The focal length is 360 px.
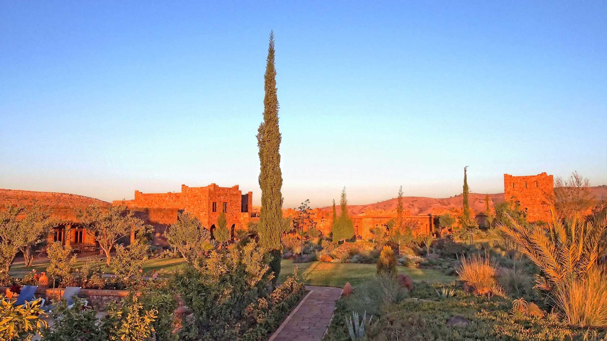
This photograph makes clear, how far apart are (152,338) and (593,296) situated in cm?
696

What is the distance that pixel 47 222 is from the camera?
51.5ft

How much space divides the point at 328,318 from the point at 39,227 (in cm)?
1281

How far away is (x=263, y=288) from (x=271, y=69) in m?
8.26

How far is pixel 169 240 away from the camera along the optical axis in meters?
19.4

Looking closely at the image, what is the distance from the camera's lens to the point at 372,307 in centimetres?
859

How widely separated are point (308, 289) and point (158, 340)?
8.60m

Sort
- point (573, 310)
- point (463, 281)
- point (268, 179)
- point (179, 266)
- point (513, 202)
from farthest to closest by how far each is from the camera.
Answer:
1. point (513, 202)
2. point (179, 266)
3. point (268, 179)
4. point (463, 281)
5. point (573, 310)

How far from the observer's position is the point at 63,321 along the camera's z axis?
13.3ft

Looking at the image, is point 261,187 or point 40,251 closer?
point 261,187

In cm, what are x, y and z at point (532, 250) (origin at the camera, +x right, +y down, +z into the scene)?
(469, 164, 748)

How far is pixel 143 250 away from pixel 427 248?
16.5m

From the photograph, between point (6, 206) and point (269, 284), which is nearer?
point (269, 284)

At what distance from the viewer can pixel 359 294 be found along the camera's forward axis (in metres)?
9.72

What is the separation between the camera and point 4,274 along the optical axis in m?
11.5

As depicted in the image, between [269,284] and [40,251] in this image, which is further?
[40,251]

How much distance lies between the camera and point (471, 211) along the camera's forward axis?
36.2 meters

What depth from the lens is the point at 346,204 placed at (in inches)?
1217

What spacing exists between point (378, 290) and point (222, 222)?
21574 millimetres

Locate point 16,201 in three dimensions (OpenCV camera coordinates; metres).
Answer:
(-29.55, 3.17, 37.53)

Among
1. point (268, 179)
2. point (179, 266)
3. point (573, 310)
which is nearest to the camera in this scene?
point (573, 310)

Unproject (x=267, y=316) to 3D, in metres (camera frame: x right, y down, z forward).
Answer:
(-0.79, 3.23, 8.05)

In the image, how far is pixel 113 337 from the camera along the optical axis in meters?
4.10
